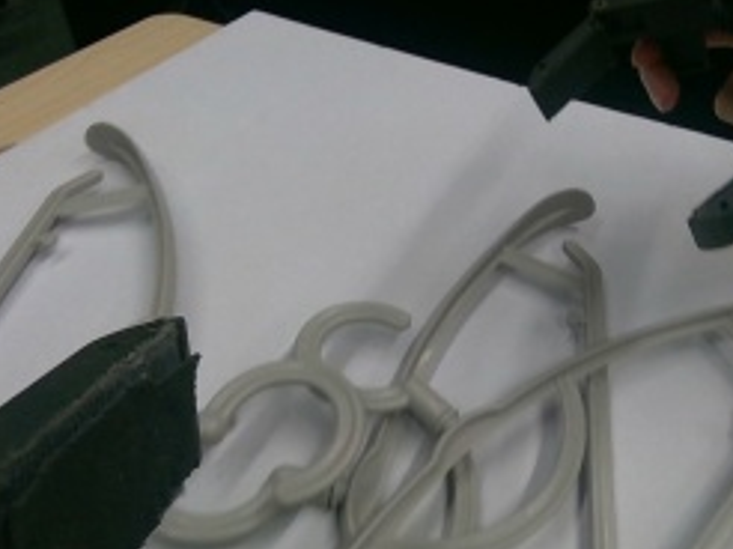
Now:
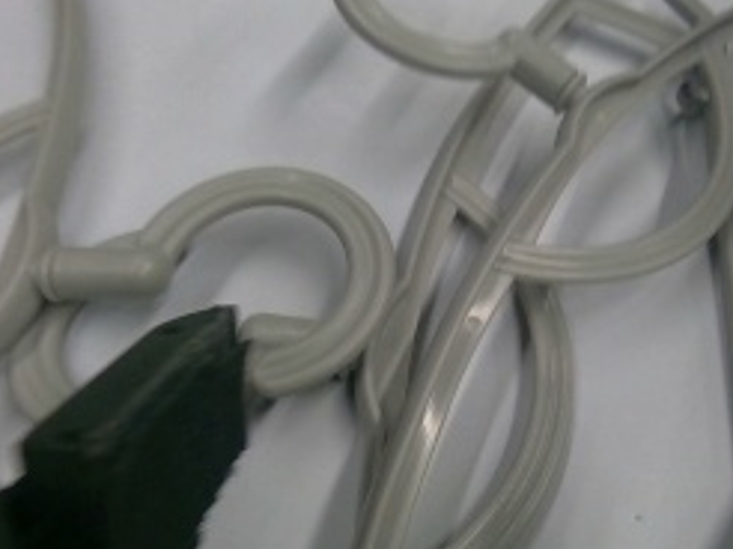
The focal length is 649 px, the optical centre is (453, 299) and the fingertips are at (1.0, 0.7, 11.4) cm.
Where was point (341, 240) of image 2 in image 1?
[334, 412]
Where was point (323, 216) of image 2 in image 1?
[324, 397]
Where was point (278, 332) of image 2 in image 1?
[289, 473]
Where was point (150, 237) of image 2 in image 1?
[215, 404]
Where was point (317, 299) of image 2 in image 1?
[309, 455]
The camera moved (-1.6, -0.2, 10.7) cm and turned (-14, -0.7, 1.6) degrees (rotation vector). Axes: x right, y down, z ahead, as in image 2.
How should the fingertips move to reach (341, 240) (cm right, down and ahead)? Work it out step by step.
Match in image 1: (334, 412)
Lens distortion: small, but the parallax is too slight for a reliable depth
Depth ≈ 17.6 cm
Right of the camera = (x − centre x) × depth / focal length = (341 − 453) × 17.6 / 649 = -3.0 cm
Down from the camera = (y − centre y) × depth / focal length = (240 − 299) × 17.6 / 649 = -1.6 cm
Offset = (right, down, depth) − fingertips = (-3.0, -1.6, 17.6) − (1.0, 0.7, 11.4) = (-4.0, -2.3, 6.2) cm
If I closed now, would that point be between the fingertips? no
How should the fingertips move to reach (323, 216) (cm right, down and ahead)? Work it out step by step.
Match in image 1: (324, 397)
Lens distortion: small, but the parallax is too slight for a reliable depth
Depth ≈ 17.9 cm
Right of the camera = (x − centre x) × depth / focal length = (323 − 453) × 17.9 / 649 = -3.6 cm
Down from the camera = (y − centre y) × depth / focal length = (216 − 299) × 17.9 / 649 = -2.3 cm
Offset = (right, down, depth) − fingertips = (-3.6, -2.3, 17.9) − (1.0, 0.7, 11.4) = (-4.6, -3.0, 6.5) cm
If I closed now, would that point be between the fingertips? no
